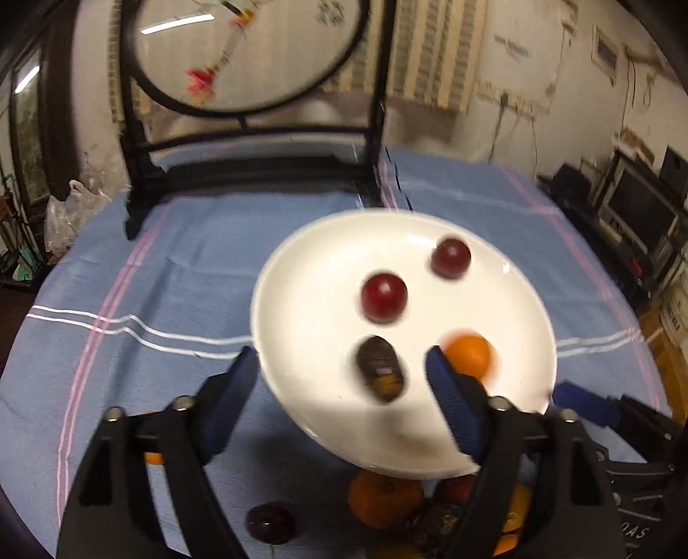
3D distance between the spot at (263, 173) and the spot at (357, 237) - 16.6 centimetres.
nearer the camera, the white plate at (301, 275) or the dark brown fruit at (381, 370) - The dark brown fruit.
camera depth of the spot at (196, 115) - 23.8 centimetres.
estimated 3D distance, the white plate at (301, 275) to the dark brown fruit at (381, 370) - 11.0 centimetres.
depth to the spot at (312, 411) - 14.1 centimetres.
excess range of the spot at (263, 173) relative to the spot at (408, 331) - 11.6 centimetres.
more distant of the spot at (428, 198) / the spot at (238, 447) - The spot at (428, 198).
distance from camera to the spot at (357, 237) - 26.7 centimetres.
